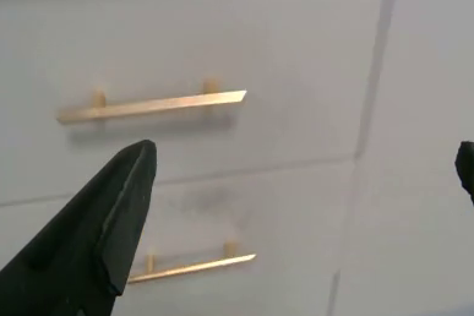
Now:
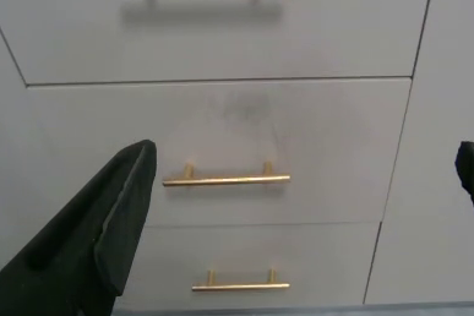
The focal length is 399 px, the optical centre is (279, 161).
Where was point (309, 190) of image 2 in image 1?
[268, 257]
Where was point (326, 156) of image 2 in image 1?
[282, 228]
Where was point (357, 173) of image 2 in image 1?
[311, 236]
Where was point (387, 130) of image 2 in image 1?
[336, 200]
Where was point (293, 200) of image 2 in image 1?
[253, 267]
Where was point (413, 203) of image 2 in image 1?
[362, 251]
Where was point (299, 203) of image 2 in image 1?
[259, 269]
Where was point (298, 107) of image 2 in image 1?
[253, 195]
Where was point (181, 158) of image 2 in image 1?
[142, 252]
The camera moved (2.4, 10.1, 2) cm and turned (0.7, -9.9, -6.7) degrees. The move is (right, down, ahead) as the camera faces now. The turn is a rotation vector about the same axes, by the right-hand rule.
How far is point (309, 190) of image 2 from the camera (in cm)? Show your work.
Match in image 1: (268, 257)
Lens distortion: small
With the camera's turn undone = (268, 257) rotated by (-0.7, 9.9, 6.7) degrees = (326, 265)
Disparity in y = 265 − 190 = 75 px
Pixels from centre = 265 − 161 = 104 px
Depth = (focal length × move down − pixels from centre × move ahead) ÷ disparity = (399 × 10.1 − 104 × 2) ÷ 75 = (4029.9 − 208) ÷ 75 = 3821.9 ÷ 75 = 51.0 cm
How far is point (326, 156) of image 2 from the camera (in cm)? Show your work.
Match in image 1: (282, 228)
Lens distortion: small
With the camera's turn undone = (282, 228) rotated by (-0.7, 9.9, 6.7) degrees = (343, 238)
Disparity in y = 238 − 156 = 82 px
Pixels from centre = 238 − 161 = 77 px
Depth = (focal length × move down − pixels from centre × move ahead) ÷ disparity = (399 × 10.1 − 77 × 2) ÷ 82 = (4029.9 − 154) ÷ 82 = 3875.9 ÷ 82 = 47.3 cm
